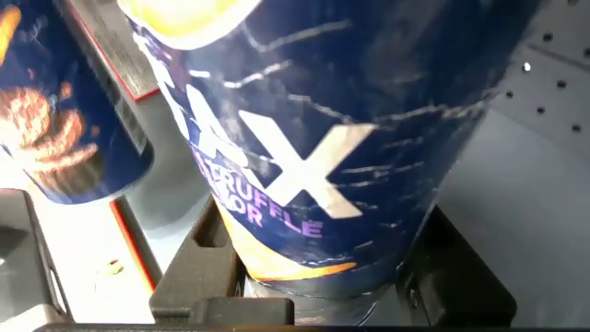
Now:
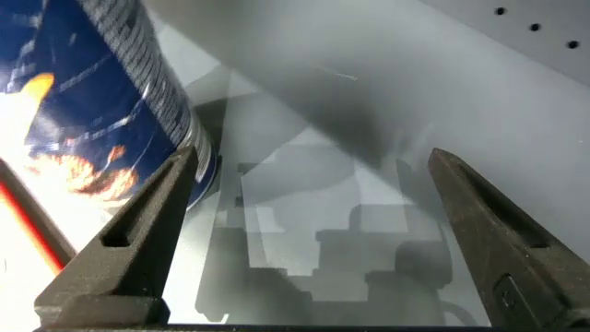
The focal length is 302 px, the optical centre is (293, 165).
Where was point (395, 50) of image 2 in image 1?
[536, 200]
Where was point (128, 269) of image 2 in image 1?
on the gripper
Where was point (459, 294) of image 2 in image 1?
out of view
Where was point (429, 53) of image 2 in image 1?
[579, 208]
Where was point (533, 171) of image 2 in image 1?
out of view
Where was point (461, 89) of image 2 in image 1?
out of view
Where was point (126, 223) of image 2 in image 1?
on the gripper
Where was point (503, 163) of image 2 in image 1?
out of view
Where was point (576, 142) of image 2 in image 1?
out of view
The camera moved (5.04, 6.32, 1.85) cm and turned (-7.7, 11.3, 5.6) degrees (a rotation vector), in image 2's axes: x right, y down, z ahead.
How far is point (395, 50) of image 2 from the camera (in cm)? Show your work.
Match in image 1: (536, 200)
Lens distortion: small
With the camera's turn undone = (536, 200) rotated by (7.7, -11.3, -5.6) degrees = (450, 139)
Parallax in y = 139 - 50 = 89 px
Pixels from centre = 139 - 165 = -26 px
Depth = (focal length * move down - pixels from centre * move ahead) / parallax = (302 * 6.32 - (-26) * 1.85) / 89 = (1908.64 - (-48.1)) / 89 = 1956.74 / 89 = 22.0 cm
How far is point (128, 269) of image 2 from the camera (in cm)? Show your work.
Match in image 1: it moves with the camera, so can't triangulate
Estimated depth: about 7.0 cm
